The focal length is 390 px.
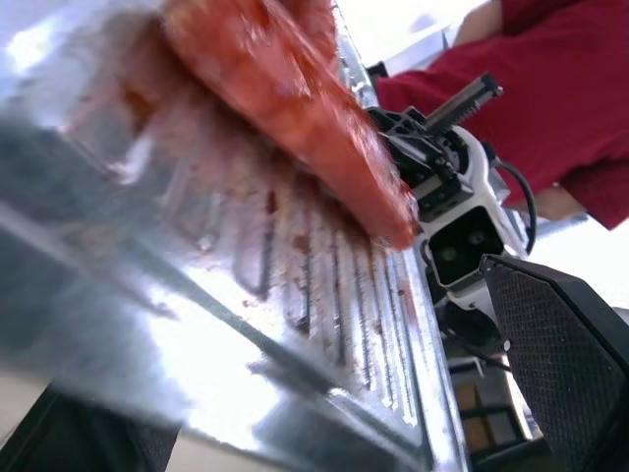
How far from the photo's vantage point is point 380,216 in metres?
0.126

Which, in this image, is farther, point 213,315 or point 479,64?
point 479,64

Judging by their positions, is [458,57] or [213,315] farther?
[458,57]

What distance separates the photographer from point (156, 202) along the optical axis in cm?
6.7

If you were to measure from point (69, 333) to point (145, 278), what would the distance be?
13 millimetres

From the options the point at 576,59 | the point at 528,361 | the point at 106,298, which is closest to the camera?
the point at 106,298

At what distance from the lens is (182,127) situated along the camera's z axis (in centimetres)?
8.0

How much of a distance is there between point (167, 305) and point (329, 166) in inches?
2.31

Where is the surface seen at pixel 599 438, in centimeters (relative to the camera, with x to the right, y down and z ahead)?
(4.5, 3.2, 6.0)

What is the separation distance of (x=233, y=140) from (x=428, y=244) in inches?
6.44

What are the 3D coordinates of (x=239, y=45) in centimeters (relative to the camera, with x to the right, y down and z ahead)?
(-1.5, -3.9, 7.9)

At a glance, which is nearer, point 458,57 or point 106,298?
point 106,298

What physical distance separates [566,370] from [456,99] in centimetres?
19.1

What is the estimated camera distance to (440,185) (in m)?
0.219

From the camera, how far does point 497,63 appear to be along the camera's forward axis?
77.7 centimetres

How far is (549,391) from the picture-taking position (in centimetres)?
7.2

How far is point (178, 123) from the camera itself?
0.080 metres

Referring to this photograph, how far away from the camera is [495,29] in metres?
0.841

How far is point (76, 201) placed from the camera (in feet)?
0.188

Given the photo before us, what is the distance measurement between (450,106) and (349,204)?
0.464ft

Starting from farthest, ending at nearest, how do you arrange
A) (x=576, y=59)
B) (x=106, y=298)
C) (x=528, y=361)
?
(x=576, y=59), (x=528, y=361), (x=106, y=298)

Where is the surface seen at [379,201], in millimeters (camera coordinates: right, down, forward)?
(20, -11, 121)
